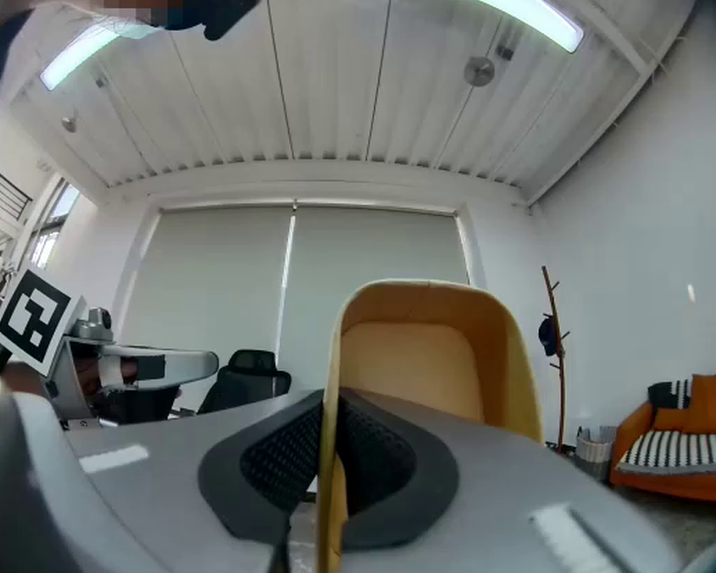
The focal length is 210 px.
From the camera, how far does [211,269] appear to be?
164.8 centimetres

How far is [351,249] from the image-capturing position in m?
1.857

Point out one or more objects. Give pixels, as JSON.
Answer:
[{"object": "tan shell chair", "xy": [430, 363]}]

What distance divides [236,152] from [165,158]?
839 millimetres

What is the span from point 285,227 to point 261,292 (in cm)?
66.2

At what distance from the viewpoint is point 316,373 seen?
1493 millimetres

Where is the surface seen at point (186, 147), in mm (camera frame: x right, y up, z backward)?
(-1626, 1367, -1420)

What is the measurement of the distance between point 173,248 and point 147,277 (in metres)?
0.414

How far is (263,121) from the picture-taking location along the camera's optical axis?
4.470ft

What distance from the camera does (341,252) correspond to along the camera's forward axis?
6.021 feet

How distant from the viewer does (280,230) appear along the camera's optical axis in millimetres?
1845

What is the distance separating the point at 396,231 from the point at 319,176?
0.900 meters

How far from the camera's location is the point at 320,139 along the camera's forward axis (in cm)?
161.0

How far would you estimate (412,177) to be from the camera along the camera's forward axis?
1.889 m

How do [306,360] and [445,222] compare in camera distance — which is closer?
[306,360]

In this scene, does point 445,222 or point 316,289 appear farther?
point 445,222

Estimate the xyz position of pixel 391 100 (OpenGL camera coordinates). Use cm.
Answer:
(28.1, 141.4, -129.2)

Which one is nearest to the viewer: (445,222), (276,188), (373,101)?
(373,101)
